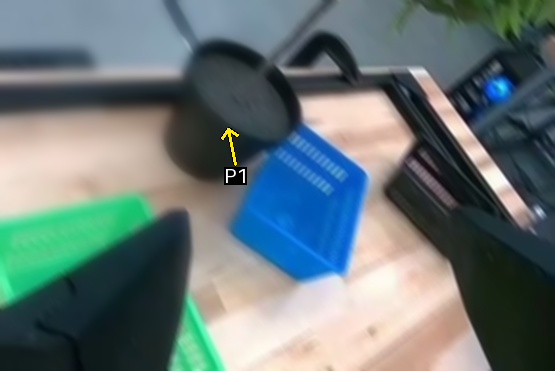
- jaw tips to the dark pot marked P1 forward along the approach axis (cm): 32.3
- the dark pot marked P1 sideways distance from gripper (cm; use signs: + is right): -4.9
